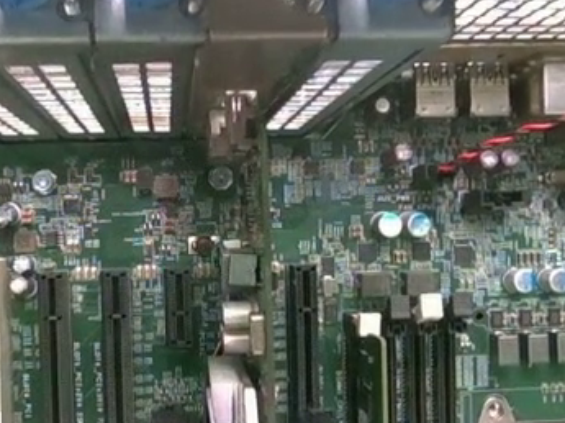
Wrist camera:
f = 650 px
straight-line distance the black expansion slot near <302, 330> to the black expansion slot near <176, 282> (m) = 0.044
